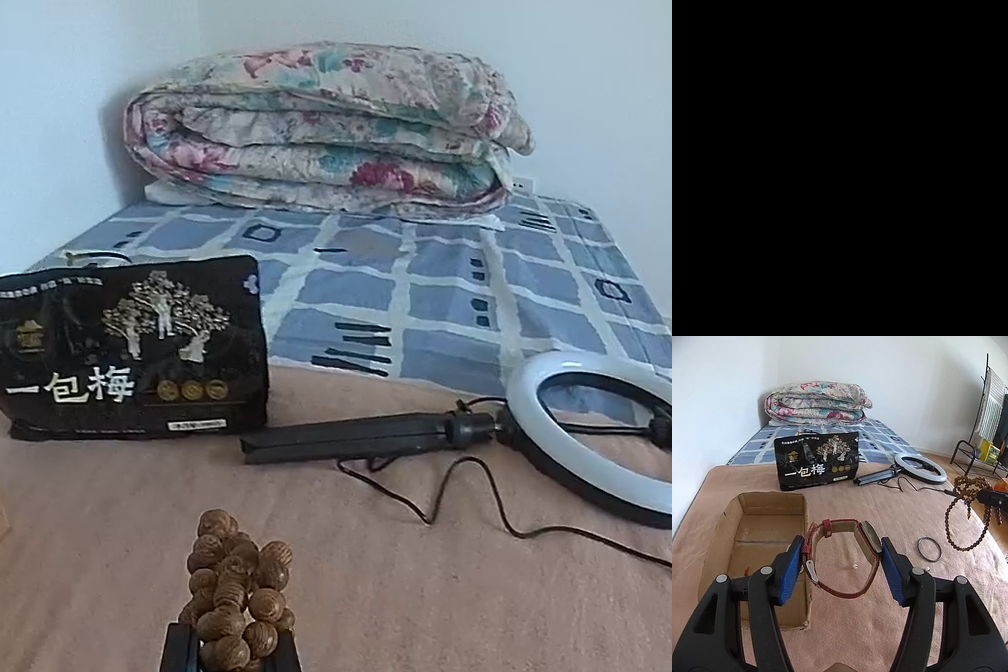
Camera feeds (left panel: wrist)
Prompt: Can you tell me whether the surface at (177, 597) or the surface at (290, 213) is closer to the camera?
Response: The surface at (177, 597) sits closer.

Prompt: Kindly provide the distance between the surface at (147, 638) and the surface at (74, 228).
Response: It comes to 36 in.

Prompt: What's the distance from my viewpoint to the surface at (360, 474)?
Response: Estimated at 18 in.

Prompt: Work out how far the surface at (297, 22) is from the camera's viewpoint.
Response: About 55 in from the camera.

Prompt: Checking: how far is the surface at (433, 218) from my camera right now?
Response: Around 44 in.

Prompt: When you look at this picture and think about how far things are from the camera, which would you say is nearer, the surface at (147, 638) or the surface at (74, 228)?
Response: The surface at (147, 638).

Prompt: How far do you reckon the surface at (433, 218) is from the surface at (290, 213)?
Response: They're about 10 in apart.

